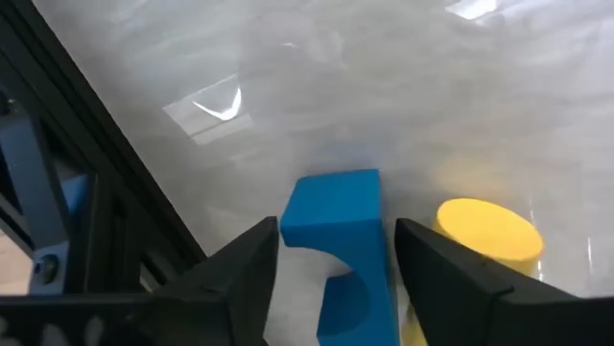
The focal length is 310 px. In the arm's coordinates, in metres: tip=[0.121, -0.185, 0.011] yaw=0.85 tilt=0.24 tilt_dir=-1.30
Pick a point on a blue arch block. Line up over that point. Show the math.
Blue arch block: at (338, 235)
Going straight down, the gripper lands at: (338, 230)
Gap right in the picture ≈ 0.001 m
Gap up in the picture ≈ 0.008 m
Picture right, in the arm's axes = (cos(yaw), sin(yaw)) = (cos(0.85), sin(0.85)) = (0.660, 0.751)
Picture up, in the arm's axes = (-sin(yaw), cos(yaw)) = (-0.751, 0.660)
Move = gap right × picture right + gap up × picture up = 0.001 × (0.660, 0.751) + 0.008 × (-0.751, 0.660) = (-0.005, 0.006) m
Goal = tip + move = (0.121, -0.185) + (-0.005, 0.006) = (0.116, -0.179) m
Distance to move = √((-0.005)² + 0.006²) = 0.008 m
Lined up already (within 0.02 m)? 0.008 < 0.02, so yes
